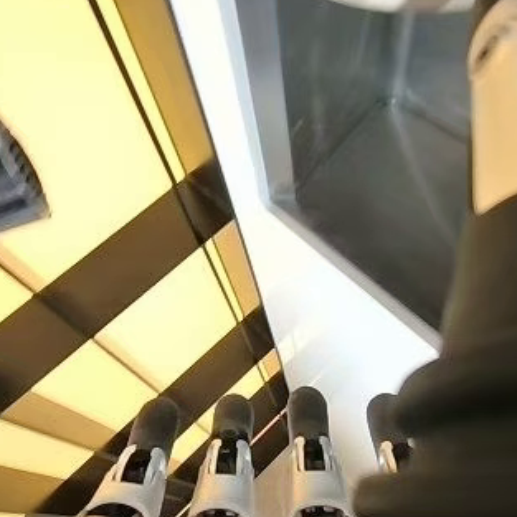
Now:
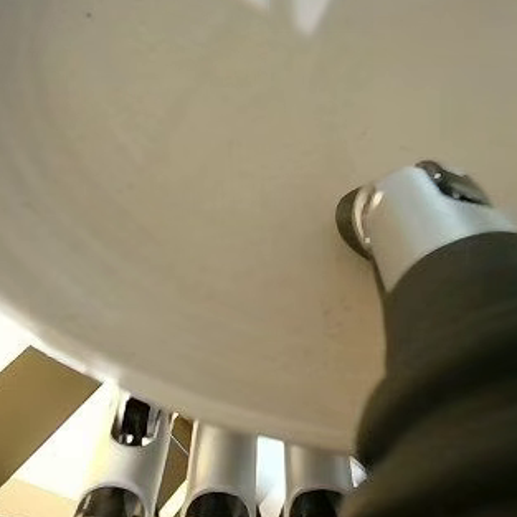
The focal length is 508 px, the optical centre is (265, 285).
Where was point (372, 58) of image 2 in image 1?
out of view
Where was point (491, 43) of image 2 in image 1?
out of view
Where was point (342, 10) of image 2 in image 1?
out of view
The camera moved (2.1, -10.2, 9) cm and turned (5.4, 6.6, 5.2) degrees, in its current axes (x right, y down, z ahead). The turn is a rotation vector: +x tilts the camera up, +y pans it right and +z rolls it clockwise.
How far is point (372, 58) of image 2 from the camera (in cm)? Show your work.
Same point in image 1: out of view, so can't triangulate
Depth by eye ≈ 15.0 cm
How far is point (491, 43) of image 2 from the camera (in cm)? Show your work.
Same point in image 1: out of view, so can't triangulate
Depth by eye ≈ 15.1 cm
